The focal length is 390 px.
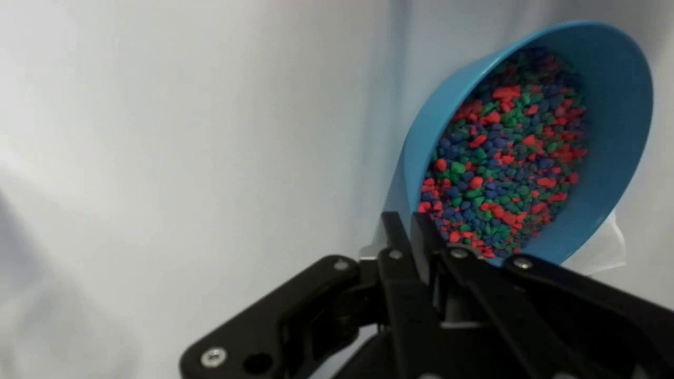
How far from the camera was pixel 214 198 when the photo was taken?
0.760 ft

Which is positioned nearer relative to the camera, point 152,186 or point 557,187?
point 152,186

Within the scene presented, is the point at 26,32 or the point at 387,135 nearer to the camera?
the point at 26,32

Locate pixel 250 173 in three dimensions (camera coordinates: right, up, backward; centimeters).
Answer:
(-5.3, 1.0, -23.2)

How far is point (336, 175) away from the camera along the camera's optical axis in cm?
25.3

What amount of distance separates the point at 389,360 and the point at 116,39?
18.5 centimetres

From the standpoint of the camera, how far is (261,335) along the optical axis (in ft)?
0.296

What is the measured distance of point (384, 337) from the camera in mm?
92

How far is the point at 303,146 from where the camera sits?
236 mm

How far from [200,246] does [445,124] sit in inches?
6.44

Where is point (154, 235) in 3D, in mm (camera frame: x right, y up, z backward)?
(-110, -26, -229)

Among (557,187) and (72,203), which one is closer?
(72,203)

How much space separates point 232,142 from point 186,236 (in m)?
0.066

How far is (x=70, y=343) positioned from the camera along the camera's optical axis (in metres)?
0.243

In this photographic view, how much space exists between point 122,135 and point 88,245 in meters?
0.069

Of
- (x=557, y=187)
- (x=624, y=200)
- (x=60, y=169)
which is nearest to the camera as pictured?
(x=60, y=169)

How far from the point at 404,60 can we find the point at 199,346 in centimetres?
19.8

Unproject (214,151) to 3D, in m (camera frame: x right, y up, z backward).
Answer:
(-0.071, 0.022, -0.219)

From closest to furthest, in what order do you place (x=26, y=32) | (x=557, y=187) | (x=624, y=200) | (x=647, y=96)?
(x=26, y=32), (x=647, y=96), (x=557, y=187), (x=624, y=200)

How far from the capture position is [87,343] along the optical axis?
0.247 metres

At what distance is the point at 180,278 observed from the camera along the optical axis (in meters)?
0.249

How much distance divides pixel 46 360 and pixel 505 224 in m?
0.317

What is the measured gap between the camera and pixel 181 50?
19.1 centimetres
